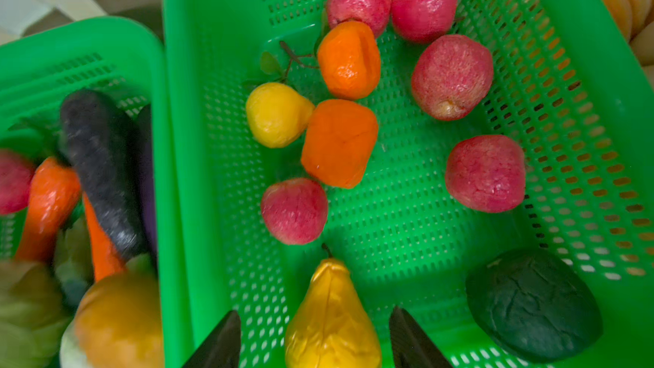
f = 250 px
[request] How far do I need to slide sideways to line up with the lemon? [inches]
[reply] 1.2 inches to the left
[request] Please report the distance between the lens and the lemon. [inches]
[reply] 8.0 inches
[request] need to line the fingers up with the dark green fruit, which way, left or right?
[reply] Right
[request] How far does the TCP still need to travel forward to reach the level of the yellow pear? [inches]
[reply] 1.6 inches
